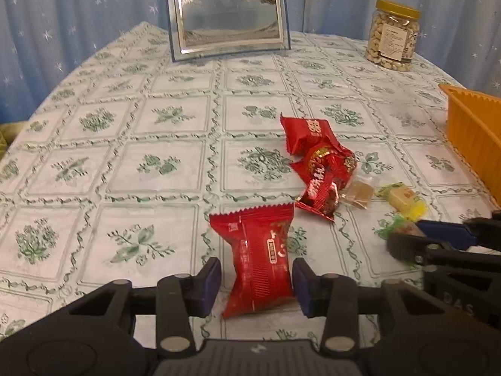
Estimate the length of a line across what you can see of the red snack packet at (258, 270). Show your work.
Real size ≈ 5.6 cm
Edge pixels: (250, 208), (264, 308)
Size in the image = √((264 − 250)² + (308 − 208)²) = 101 px
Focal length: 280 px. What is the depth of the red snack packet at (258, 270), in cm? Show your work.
Distance = focal length × real size / size in the image = 280 × 5.6 / 101 = 15.5 cm
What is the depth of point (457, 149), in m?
0.30
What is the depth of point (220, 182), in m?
0.23
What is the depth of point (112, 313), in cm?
7.0
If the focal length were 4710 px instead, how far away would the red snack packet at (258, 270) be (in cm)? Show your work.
Distance = focal length × real size / size in the image = 4710 × 5.6 / 101 = 261.1 cm
